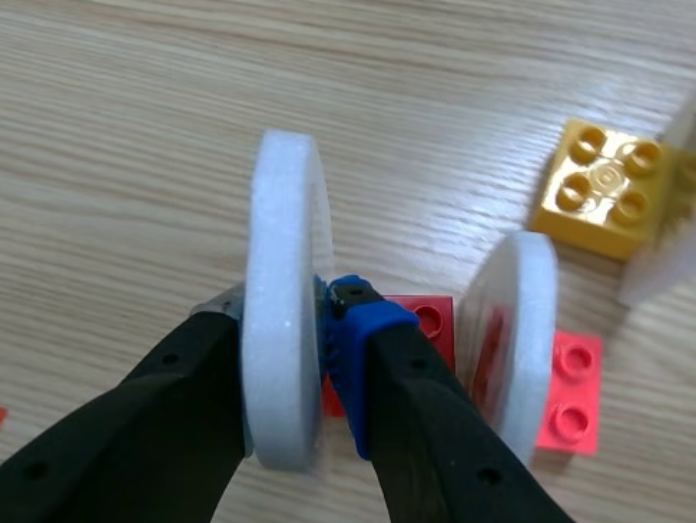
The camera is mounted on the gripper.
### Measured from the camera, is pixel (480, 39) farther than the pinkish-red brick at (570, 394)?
yes

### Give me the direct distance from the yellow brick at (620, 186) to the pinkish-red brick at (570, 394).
About 2.5 inches.

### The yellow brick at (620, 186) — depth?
About 6.5 inches from the camera.

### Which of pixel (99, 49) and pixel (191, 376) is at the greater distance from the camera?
That's pixel (99, 49).

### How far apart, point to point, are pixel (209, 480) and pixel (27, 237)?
approx 5.6 inches

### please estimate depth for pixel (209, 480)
I'd estimate 3.8 inches.

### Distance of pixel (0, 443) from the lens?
That's 7.1 inches.

